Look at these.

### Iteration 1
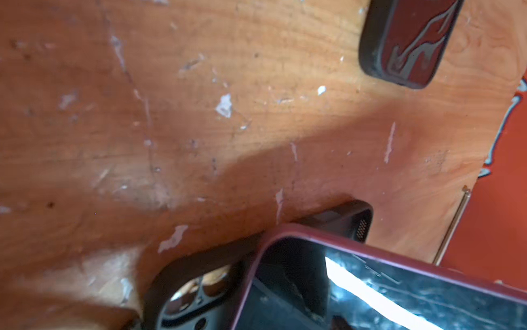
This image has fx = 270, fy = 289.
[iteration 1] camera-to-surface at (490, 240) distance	54.5 cm

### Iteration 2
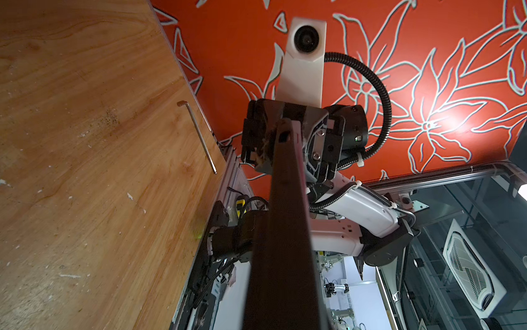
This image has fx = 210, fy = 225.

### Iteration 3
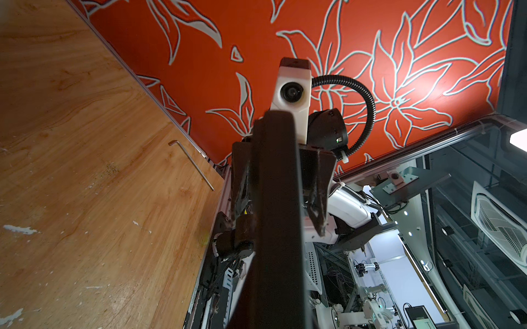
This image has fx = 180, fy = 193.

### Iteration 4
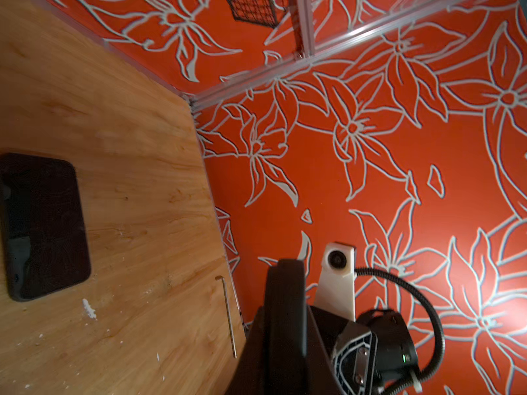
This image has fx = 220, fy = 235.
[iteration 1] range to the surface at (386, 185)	21.0 cm
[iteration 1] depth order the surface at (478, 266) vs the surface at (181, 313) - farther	The surface at (478, 266)
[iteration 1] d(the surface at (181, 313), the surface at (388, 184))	17.4 cm
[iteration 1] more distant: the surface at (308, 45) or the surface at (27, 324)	The surface at (308, 45)
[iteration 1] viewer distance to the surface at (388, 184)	21.3 cm
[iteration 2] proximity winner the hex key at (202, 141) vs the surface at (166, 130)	The surface at (166, 130)
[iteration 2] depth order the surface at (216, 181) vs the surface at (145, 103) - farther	The surface at (216, 181)
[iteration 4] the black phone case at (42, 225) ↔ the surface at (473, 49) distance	94.6 cm
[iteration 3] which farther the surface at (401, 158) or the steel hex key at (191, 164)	The surface at (401, 158)
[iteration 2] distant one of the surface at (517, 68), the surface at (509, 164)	The surface at (509, 164)
